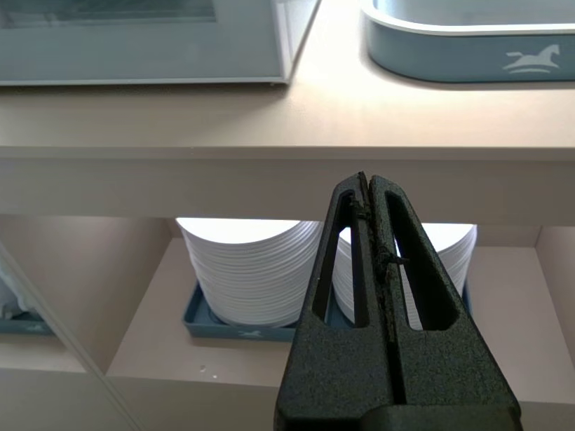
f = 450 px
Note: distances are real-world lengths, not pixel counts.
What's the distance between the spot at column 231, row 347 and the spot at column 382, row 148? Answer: 22.2 in
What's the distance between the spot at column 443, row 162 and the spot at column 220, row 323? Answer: 22.8 in
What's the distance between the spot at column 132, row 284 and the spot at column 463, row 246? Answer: 24.5 in
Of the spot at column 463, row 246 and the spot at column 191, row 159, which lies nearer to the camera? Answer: the spot at column 191, row 159
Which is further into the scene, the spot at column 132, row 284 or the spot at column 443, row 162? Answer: the spot at column 132, row 284
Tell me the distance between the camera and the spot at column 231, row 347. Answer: 33.3 in
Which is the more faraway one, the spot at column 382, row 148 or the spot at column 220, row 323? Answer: the spot at column 220, row 323
